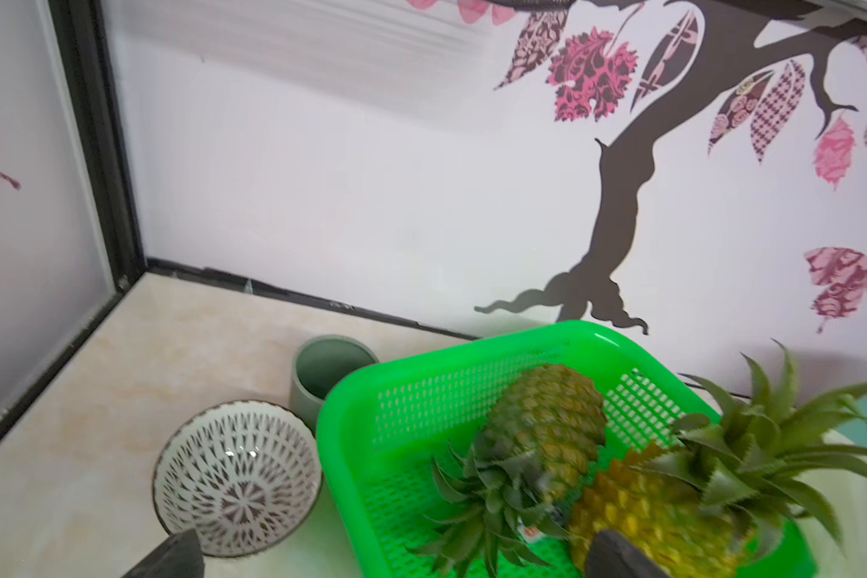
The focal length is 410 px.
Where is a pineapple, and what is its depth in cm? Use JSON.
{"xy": [528, 458], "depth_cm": 31.7}
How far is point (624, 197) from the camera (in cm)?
47.2
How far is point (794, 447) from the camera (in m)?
0.229
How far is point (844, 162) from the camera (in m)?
0.440
